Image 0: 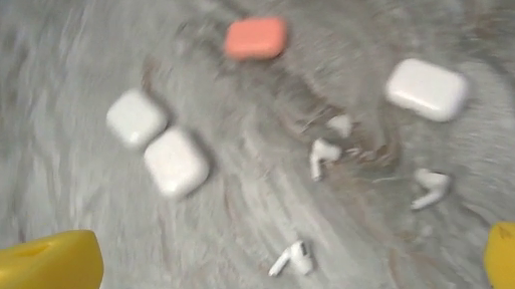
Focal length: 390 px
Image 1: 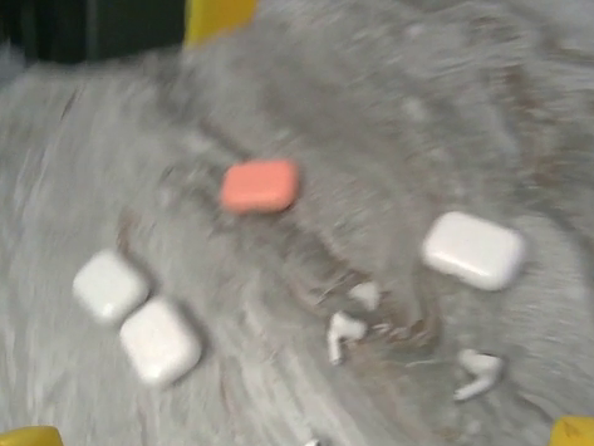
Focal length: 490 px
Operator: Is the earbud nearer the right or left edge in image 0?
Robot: Right.
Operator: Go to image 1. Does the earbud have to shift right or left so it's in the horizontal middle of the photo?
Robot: Left.
